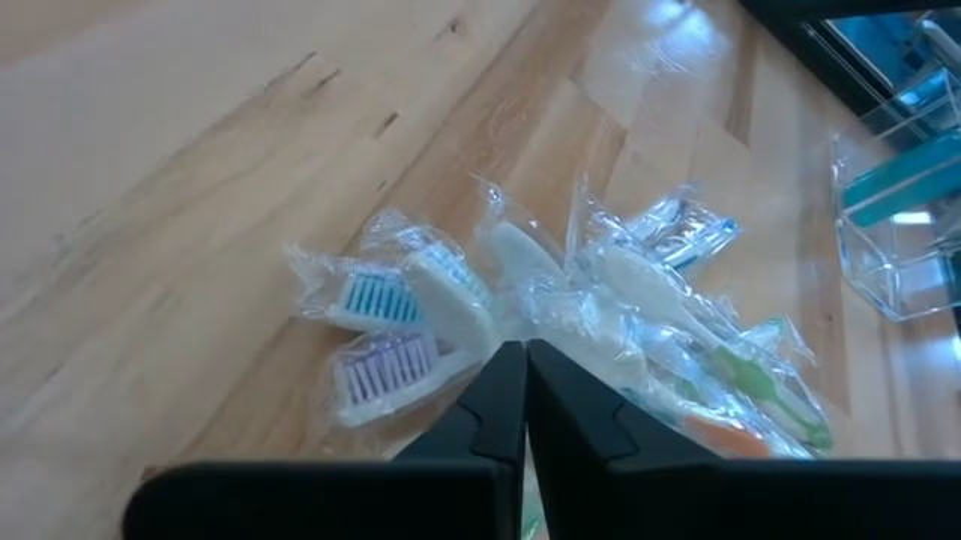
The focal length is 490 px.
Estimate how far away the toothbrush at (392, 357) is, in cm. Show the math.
Real size ≈ 1.9 cm
Edges: (381, 334), (414, 400)
Size in pixels = √((414 − 381)² + (400 − 334)²) = 74 px
Distance from the camera = focal length × real size ÷ size in pixels = 490 × 1.9 ÷ 74 = 12.6 cm
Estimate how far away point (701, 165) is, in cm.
28.8
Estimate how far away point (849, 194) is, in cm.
35.9
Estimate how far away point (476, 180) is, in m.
0.195
